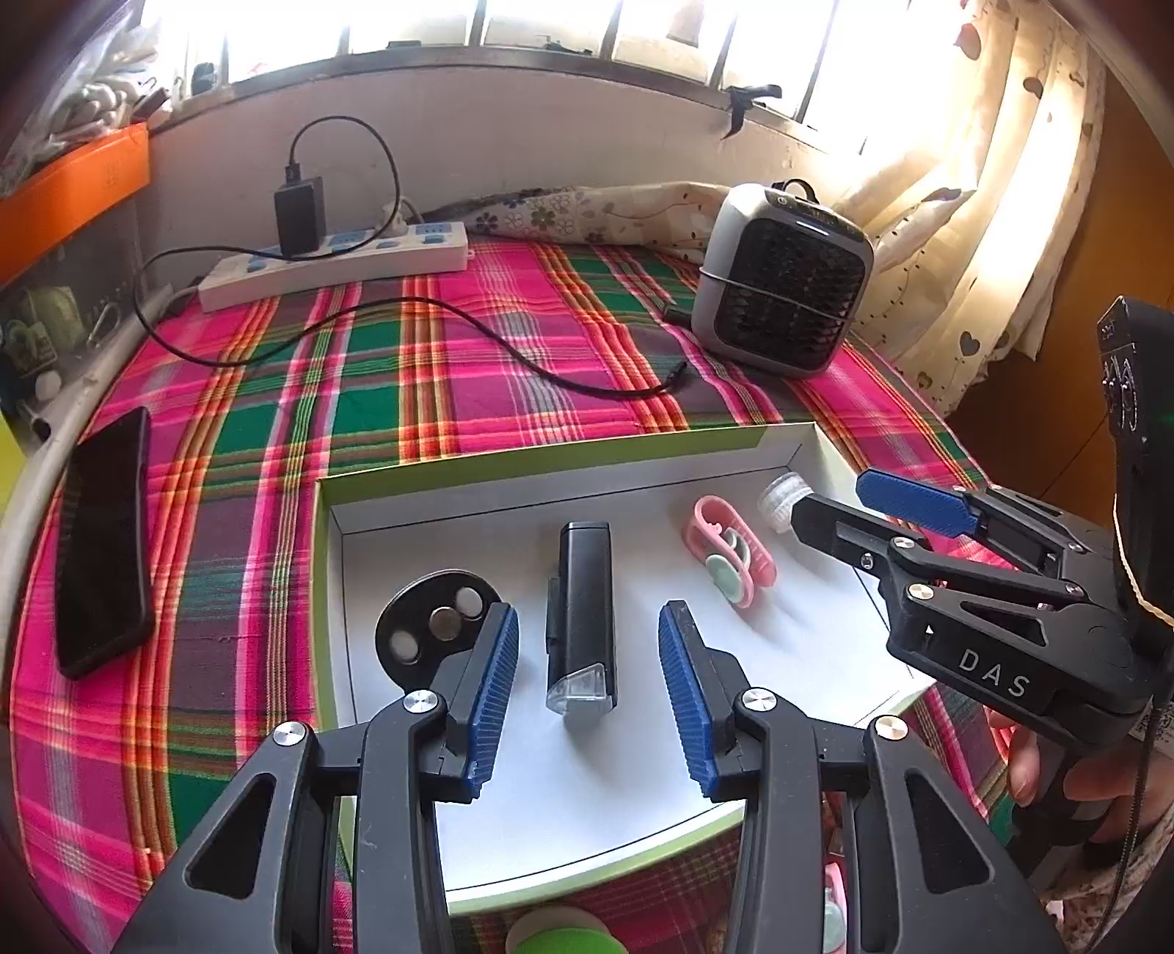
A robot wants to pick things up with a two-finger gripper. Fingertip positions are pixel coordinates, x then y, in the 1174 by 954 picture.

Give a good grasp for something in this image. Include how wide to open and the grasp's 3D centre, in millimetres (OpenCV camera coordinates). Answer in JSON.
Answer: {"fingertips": [[656, 529], [787, 594]], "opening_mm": 67, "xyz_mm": [60, 28, 190]}

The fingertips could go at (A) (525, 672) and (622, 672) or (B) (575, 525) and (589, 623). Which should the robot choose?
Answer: A

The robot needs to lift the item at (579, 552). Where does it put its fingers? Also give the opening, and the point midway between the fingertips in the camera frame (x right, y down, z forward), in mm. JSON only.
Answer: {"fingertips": [[512, 623], [631, 630]], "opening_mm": 43, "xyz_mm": [-5, 46, 158]}

